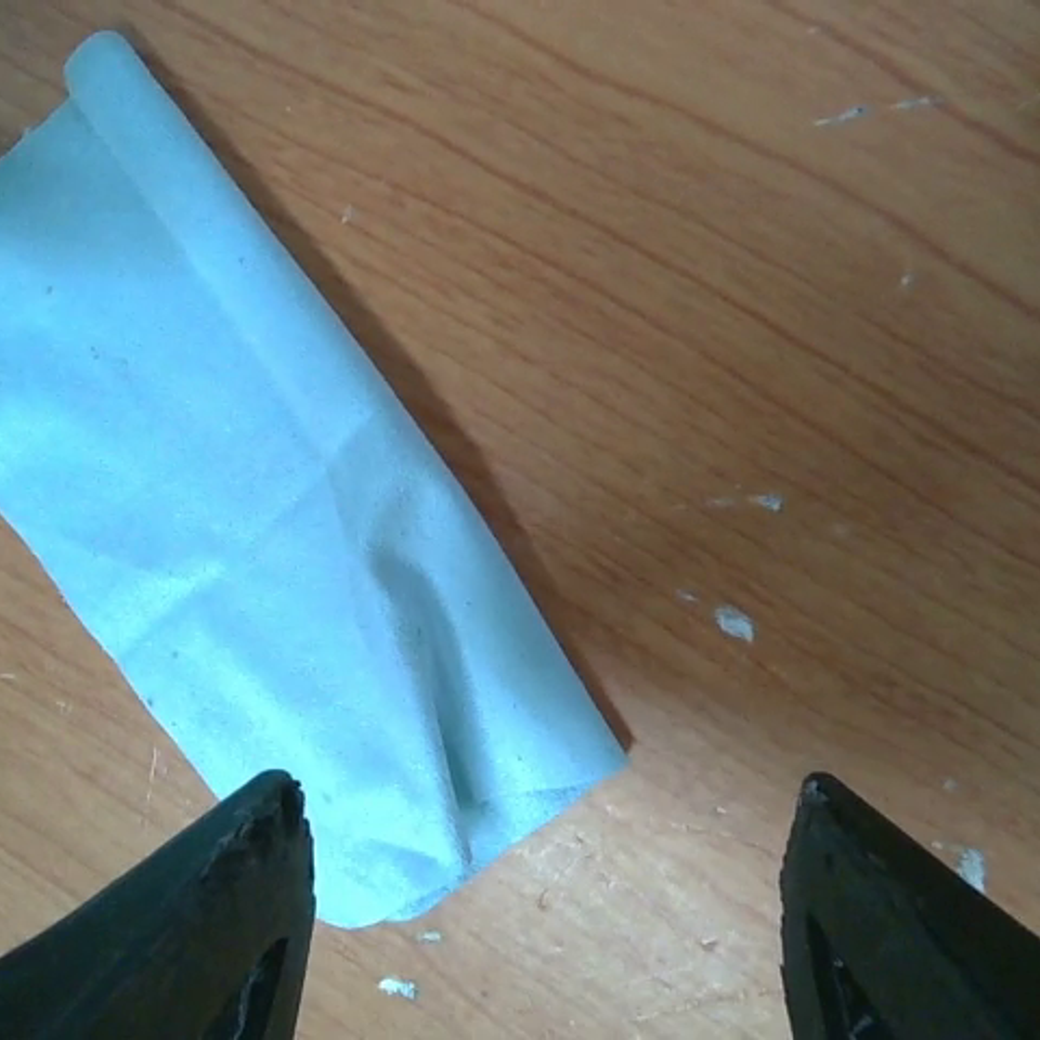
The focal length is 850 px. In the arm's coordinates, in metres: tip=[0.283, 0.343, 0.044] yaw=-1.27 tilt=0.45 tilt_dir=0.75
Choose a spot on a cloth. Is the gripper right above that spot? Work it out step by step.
Cloth: pixel (107, 345)
Where the gripper would land: (589, 718)
Error right in the image: about -0.079 m
Error up in the image: about 0.058 m
Image right, in the arm's axes = (cos(yaw), sin(yaw)) = (cos(-1.27), sin(-1.27)) = (0.296, -0.955)
Image up, in the arm's axes = (-sin(yaw), cos(yaw)) = (0.955, 0.296)
Move = error right * image right + error up * image up = -0.079 * (0.296, -0.955) + 0.058 * (0.955, 0.296) = (0.032, 0.093) m
Goal = tip + move = (0.283, 0.343) + (0.032, 0.093) = (0.315, 0.436) m
Distance to move = sqrt(0.032^2 + 0.093^2) = 0.098 m
Lined up (within 0.02 m)? 0.098 >= 0.02, so no
